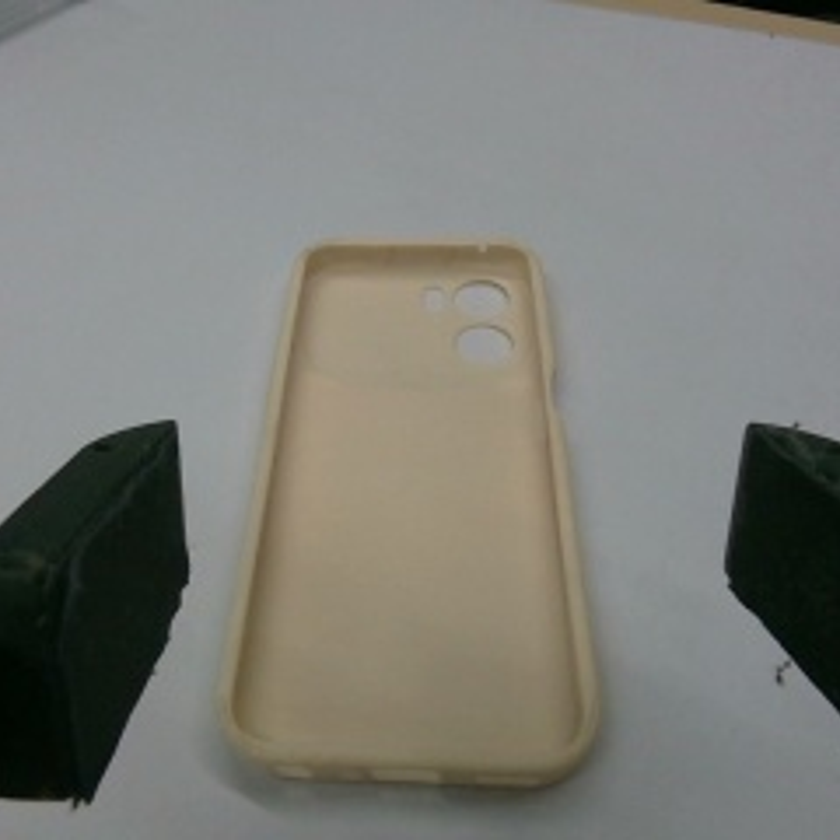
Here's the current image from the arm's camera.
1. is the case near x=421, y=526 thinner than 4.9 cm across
no
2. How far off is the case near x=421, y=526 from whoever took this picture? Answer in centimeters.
19.7
